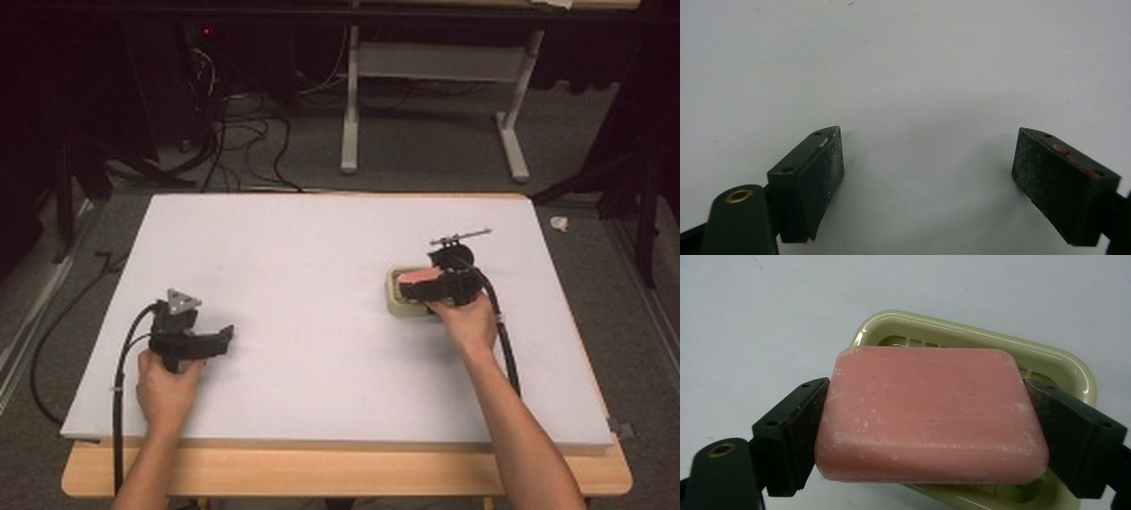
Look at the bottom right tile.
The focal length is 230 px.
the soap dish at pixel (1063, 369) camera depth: 4.3 inches.
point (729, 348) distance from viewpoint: 7.3 inches.
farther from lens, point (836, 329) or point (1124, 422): Point (836, 329).
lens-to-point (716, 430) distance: 6.4 inches.
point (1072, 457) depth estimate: 2.7 inches.
